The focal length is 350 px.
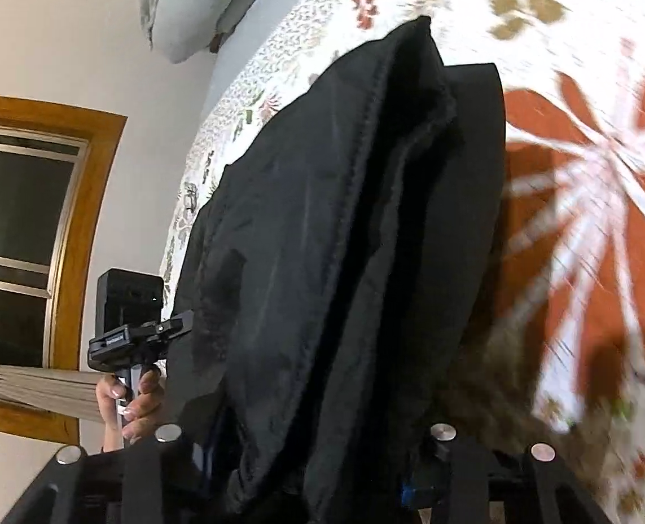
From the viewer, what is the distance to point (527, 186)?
0.424ft

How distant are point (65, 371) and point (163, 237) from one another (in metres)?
0.791

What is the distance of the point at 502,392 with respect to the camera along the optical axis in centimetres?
11.9

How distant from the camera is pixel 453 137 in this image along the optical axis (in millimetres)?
100

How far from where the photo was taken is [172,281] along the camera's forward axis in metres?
0.821

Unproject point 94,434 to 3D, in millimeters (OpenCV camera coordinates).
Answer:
(-1092, 826, 1250)

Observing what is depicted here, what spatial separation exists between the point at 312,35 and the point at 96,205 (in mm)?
1412

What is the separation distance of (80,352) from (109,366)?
1.328m

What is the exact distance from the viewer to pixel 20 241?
118.8 centimetres

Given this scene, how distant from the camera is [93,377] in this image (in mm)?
1190

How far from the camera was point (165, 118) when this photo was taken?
157.2 centimetres

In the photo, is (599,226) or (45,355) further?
(45,355)

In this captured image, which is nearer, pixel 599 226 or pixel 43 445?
pixel 599 226

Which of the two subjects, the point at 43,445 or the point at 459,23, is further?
the point at 43,445

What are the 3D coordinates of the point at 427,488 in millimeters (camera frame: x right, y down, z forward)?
(26, 53, 66)

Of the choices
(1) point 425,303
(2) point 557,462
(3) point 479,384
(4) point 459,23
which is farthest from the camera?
(4) point 459,23

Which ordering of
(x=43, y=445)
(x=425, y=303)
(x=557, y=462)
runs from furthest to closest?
1. (x=43, y=445)
2. (x=425, y=303)
3. (x=557, y=462)

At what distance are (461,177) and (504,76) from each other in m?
0.099

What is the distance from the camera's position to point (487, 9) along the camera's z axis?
0.154m

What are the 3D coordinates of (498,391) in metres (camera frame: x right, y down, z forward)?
(0.072, 0.052, 0.121)

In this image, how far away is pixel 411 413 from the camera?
0.288 feet

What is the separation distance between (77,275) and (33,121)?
2.802 feet

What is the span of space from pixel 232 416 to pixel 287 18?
2.287ft
